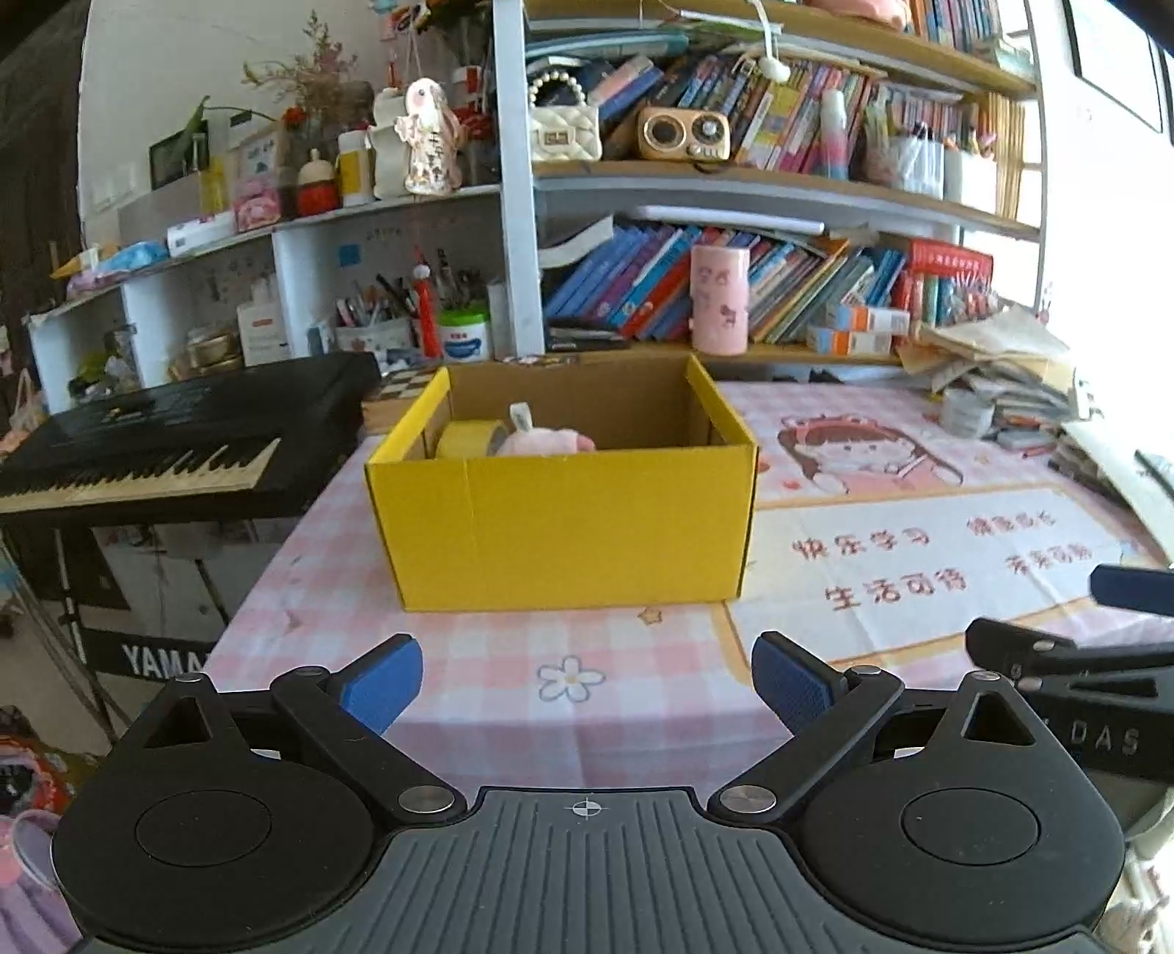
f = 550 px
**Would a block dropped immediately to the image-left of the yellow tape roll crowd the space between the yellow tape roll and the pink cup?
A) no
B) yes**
A)

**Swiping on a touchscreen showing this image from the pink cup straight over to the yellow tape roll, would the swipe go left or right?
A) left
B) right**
A)

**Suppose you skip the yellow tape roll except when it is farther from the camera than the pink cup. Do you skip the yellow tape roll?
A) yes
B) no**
A)

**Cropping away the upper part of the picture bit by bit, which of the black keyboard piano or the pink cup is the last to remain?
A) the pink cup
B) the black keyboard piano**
B)

